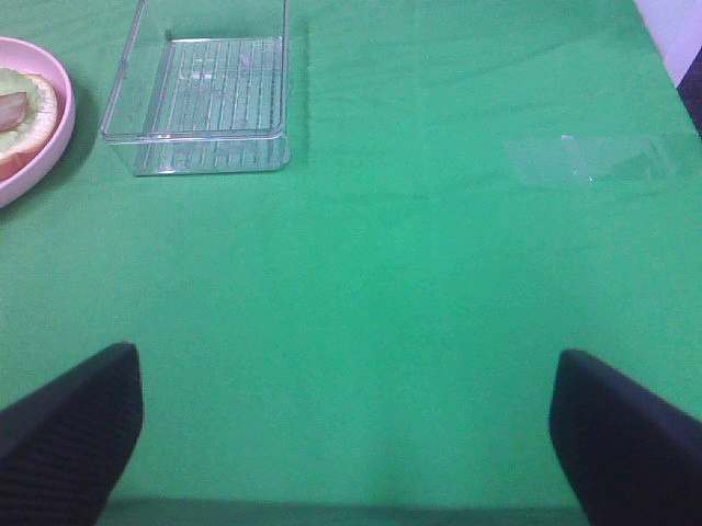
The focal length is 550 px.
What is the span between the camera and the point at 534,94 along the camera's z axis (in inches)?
18.82

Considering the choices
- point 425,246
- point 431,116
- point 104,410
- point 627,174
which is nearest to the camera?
point 104,410

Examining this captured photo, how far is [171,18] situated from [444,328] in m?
0.414

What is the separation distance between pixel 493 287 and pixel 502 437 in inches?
3.87

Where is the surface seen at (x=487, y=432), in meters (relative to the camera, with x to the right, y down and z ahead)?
(0.079, 0.109, 0.320)

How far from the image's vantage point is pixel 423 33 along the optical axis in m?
0.531

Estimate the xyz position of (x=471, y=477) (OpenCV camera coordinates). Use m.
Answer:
(0.066, 0.130, 0.307)

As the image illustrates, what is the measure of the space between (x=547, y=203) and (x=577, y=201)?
22 mm

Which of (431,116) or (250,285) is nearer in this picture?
(250,285)

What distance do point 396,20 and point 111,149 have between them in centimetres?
29.5

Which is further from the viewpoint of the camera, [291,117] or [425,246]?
[291,117]

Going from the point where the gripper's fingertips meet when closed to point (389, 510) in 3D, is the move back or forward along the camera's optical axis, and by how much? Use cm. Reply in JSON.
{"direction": "forward", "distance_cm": 17.9}

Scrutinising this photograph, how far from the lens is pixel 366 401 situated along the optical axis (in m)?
0.330

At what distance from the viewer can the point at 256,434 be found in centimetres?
32.1

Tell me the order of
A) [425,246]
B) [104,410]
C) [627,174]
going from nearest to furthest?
[104,410] < [425,246] < [627,174]

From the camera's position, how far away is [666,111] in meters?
0.464

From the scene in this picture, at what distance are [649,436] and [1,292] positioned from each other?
405 mm

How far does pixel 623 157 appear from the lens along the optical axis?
0.435m

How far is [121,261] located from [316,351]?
156mm

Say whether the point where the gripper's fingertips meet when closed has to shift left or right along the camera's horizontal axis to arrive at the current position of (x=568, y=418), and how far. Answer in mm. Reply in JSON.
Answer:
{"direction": "right", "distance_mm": 45}

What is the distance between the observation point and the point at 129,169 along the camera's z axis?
1.398 feet

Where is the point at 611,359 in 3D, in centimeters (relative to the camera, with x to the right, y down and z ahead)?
(16.1, 7.2, 34.2)

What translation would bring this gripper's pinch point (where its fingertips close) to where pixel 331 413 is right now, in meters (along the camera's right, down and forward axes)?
(-0.012, 0.070, 0.207)

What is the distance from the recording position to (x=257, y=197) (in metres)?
0.419

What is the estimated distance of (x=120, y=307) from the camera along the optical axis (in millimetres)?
369

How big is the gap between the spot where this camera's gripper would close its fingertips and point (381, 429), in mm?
216

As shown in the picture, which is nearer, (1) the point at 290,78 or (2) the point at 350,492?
(2) the point at 350,492
